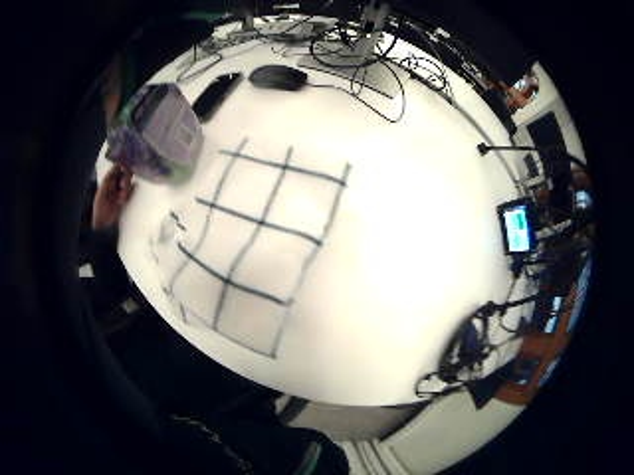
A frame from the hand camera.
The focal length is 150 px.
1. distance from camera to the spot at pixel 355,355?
~0.159 m.
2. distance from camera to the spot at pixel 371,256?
~0.181 m.
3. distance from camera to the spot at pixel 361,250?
~0.181 m.
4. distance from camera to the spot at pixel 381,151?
~0.207 m.
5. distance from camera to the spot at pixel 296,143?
~0.192 m.
